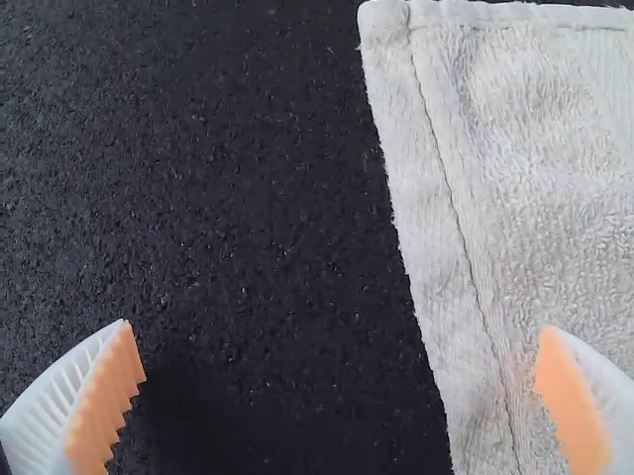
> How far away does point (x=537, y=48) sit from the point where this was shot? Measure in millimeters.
136 millimeters
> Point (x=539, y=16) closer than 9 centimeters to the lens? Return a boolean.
False
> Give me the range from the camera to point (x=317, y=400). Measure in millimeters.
110 millimeters
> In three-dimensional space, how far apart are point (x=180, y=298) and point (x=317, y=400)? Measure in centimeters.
3.7 centimeters
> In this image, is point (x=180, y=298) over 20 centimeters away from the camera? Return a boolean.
False
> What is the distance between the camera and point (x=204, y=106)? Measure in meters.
0.131 meters
